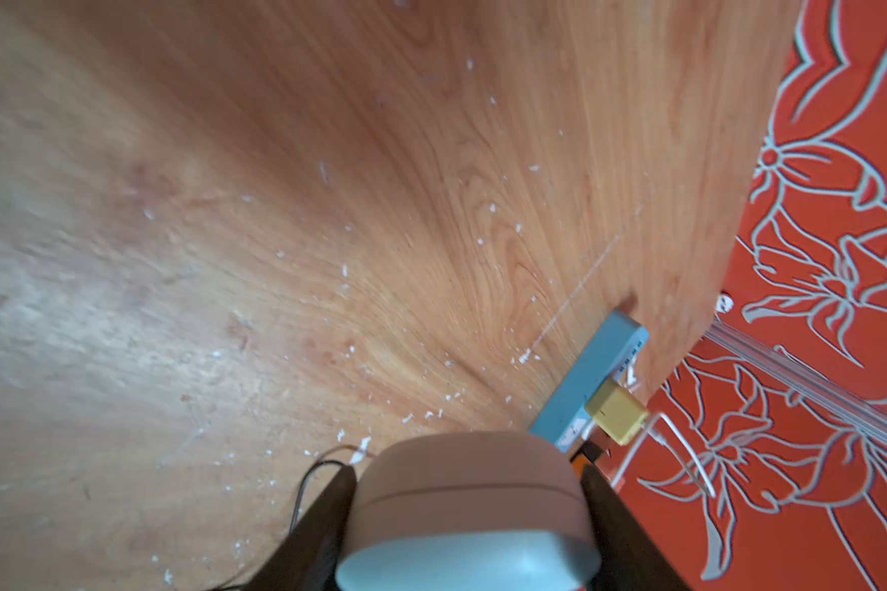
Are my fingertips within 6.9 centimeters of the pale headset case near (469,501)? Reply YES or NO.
YES
